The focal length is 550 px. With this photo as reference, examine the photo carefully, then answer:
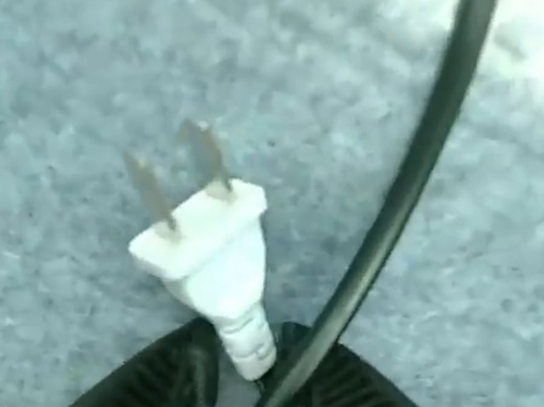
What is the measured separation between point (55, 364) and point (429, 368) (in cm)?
8.4

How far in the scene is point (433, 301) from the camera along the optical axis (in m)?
0.117

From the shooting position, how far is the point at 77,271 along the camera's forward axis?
11.3 centimetres

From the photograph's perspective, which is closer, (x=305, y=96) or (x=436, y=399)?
(x=305, y=96)

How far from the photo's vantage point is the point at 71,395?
126mm

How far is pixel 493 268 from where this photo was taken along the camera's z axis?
0.114 metres

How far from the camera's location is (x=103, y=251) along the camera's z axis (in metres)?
0.112

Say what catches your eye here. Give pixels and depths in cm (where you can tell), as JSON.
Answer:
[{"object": "black cord", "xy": [403, 195]}, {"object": "white two-prong plug", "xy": [201, 255], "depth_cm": 9.5}]

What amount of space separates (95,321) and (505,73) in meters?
0.095

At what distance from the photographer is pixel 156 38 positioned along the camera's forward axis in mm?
97

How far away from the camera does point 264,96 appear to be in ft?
0.329

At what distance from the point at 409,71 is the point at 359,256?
0.037m

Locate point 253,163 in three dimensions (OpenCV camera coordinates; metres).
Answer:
(-0.004, -0.008, 0.105)

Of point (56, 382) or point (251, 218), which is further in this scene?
point (56, 382)

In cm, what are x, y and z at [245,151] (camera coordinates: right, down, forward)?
(-0.5, -1.0, 10.4)

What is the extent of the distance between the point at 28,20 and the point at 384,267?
3.20 inches

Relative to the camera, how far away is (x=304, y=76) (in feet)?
0.325

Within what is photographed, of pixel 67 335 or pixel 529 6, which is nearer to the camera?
pixel 529 6
